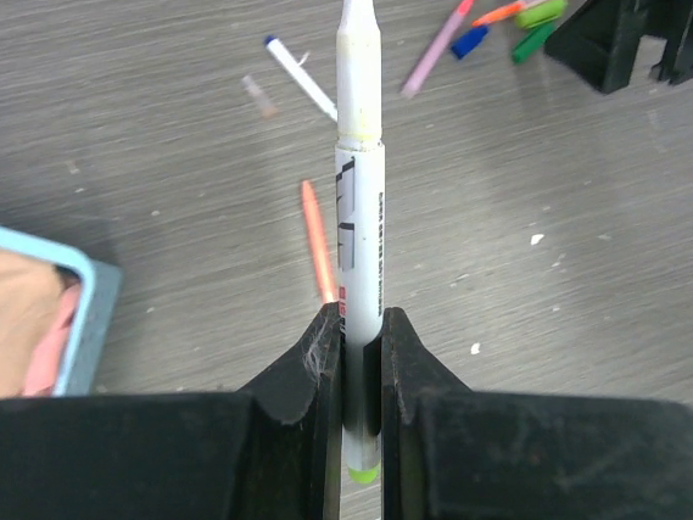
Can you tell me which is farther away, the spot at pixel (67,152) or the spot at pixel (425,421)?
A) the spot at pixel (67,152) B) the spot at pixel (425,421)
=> A)
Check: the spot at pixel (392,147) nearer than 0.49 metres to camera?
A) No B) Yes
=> B)
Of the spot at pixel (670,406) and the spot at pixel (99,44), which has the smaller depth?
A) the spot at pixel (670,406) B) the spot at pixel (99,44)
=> A)
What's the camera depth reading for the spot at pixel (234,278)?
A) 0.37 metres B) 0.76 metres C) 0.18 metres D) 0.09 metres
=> A)
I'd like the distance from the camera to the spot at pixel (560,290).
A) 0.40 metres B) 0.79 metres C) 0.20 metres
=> A)
